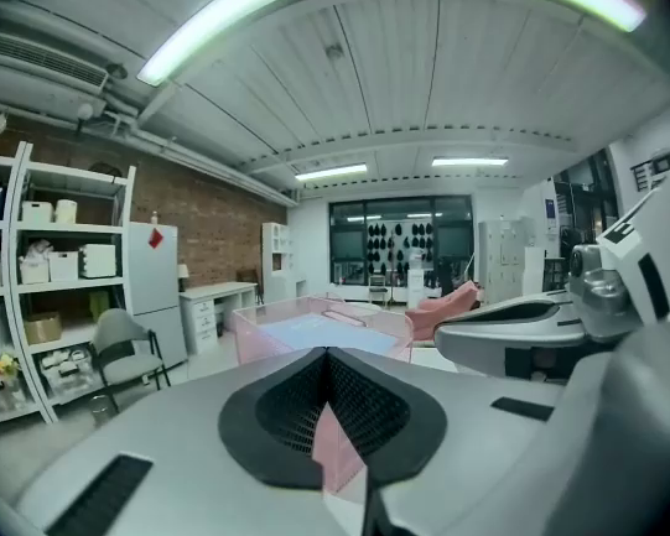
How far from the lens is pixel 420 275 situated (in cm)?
375.0

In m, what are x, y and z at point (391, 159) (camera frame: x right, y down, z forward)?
(1.067, -1.976, 3.049)

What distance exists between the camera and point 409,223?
430.6cm

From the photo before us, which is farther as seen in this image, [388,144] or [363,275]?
[363,275]

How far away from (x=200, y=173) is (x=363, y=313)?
324.0 cm

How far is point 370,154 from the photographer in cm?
289.7

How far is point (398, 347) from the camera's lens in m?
0.340

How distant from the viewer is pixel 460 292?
168.7 centimetres

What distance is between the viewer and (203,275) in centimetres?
252.8

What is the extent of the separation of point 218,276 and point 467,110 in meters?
4.323

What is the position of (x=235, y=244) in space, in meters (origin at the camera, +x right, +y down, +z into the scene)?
(-1.836, -0.423, 3.190)

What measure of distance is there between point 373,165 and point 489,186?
2838mm

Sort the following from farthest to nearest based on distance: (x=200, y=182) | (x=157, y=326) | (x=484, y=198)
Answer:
(x=484, y=198) → (x=200, y=182) → (x=157, y=326)

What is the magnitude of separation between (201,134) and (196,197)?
3.080ft

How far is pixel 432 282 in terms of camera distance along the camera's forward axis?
4.181 metres

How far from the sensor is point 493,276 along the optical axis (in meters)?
3.212

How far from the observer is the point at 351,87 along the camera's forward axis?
4.730 ft

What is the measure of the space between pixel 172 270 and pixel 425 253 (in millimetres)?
4690

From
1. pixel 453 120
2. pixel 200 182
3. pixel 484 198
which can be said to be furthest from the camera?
pixel 484 198

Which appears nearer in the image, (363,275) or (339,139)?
(339,139)

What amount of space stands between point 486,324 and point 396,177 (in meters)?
4.553

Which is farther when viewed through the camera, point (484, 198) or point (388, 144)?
point (484, 198)

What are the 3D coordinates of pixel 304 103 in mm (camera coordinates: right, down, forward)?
(-326, -1856, 1651)
